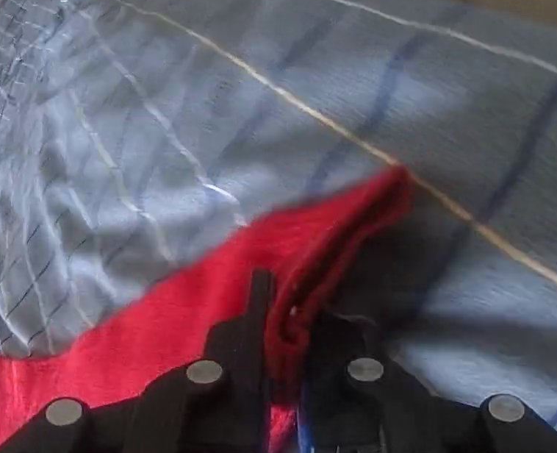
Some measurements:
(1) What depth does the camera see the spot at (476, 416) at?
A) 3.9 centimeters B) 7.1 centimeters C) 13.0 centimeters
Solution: B
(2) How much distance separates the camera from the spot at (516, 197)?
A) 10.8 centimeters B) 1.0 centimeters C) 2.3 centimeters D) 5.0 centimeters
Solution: A
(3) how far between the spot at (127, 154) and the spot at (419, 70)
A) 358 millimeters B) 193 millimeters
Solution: B
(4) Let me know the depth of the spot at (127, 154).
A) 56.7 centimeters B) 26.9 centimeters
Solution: B
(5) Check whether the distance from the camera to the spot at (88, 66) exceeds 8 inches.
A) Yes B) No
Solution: A
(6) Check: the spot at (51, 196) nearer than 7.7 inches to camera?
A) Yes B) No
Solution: B
